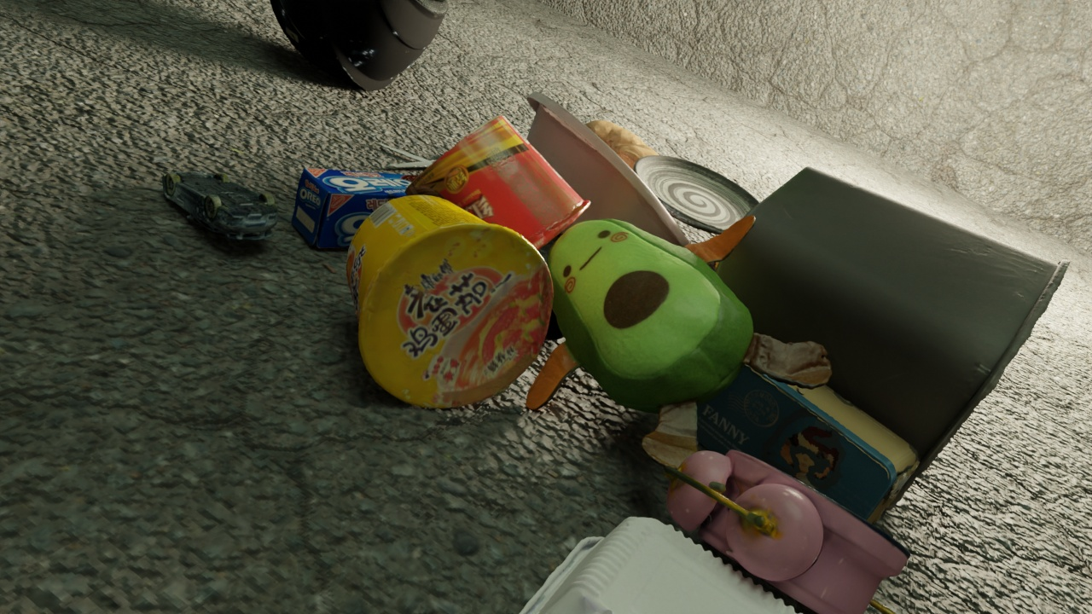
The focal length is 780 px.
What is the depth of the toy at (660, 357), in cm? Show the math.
Edge pixels: (534, 379), (829, 379)
Real size ≈ 22.3 cm
Size in pixels = 829 - 534 = 295 px
Distance from the camera = focal length × real size / size in pixels = 780 × 22.3 / 295 = 59.0 cm
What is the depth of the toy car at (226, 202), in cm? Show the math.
Edge pixels: (162, 177), (275, 224)
Real size ≈ 10.2 cm
Size in pixels = √((275 - 162)² + (224 - 177)²) = 122 px
Distance from the camera = focal length × real size / size in pixels = 780 × 10.2 / 122 = 65.2 cm
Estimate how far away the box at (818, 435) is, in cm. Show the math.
Edge pixels: (706, 399), (904, 484)
Real size ≈ 16.6 cm
Size in pixels = √((904 - 706)² + (484 - 399)²) = 215 px
Distance from the camera = focal length × real size / size in pixels = 780 × 16.6 / 215 = 60.2 cm
